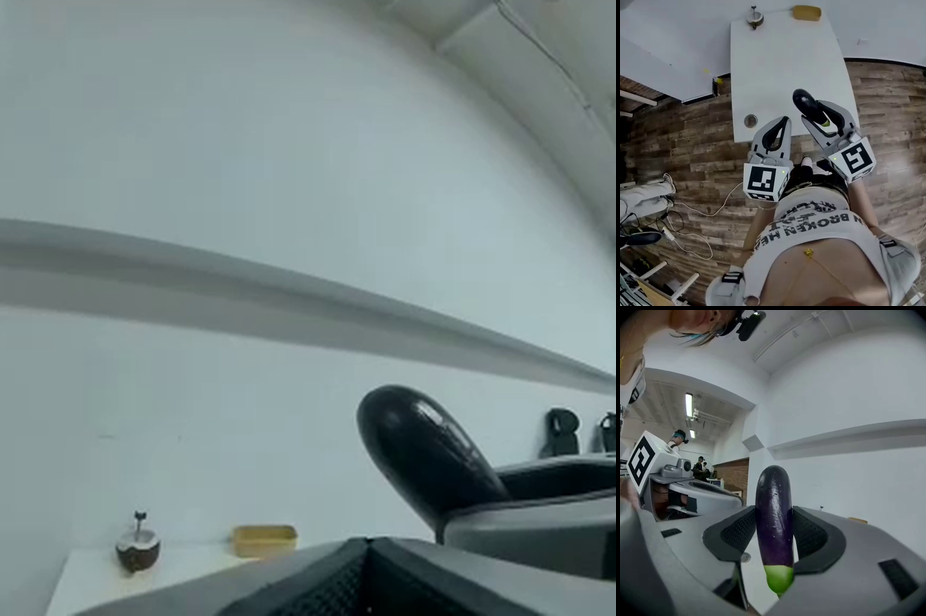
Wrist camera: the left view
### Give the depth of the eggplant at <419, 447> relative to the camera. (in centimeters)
The camera is 11.6 centimeters from the eggplant at <419, 447>.

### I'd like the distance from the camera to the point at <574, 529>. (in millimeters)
Maybe 65 millimeters.

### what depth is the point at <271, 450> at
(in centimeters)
The depth is 91.4 centimeters.

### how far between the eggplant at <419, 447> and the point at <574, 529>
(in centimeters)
6.5 centimeters or so.

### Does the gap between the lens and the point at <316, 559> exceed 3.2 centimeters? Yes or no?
yes

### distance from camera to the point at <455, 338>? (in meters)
Roughly 1.396 meters from the viewpoint.

